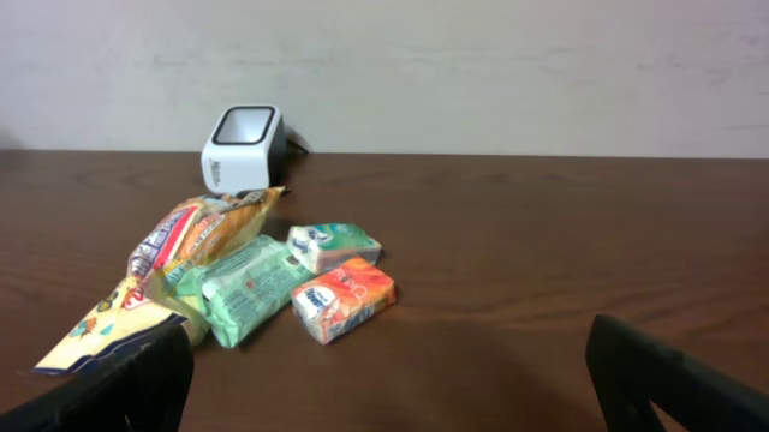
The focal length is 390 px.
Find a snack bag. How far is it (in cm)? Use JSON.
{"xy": [338, 300], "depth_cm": 29.6}
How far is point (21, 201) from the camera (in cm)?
51.9
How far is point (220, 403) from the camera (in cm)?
25.8
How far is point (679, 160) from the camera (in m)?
0.556
